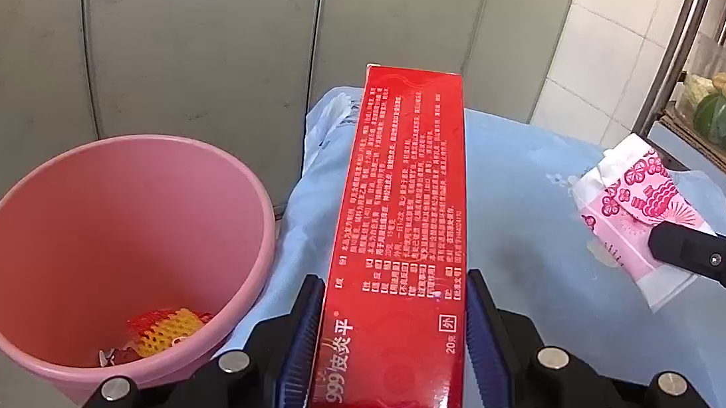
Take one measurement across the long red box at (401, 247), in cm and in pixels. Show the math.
Physical span: about 3.9 cm
Opposite edges: (334, 243), (466, 251)
Span in the image = sqrt((466 - 334)^2 + (251 - 243)^2) = 132 px
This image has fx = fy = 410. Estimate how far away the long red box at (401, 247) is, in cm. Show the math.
Distance = focal length * physical span / span in the image = 410 * 3.9 / 132 = 12.1 cm
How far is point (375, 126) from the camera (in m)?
0.146
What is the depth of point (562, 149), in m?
0.422
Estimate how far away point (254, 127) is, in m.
0.721
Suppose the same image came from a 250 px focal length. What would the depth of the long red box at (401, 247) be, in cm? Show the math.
Distance = focal length * physical span / span in the image = 250 * 3.9 / 132 = 7.4 cm
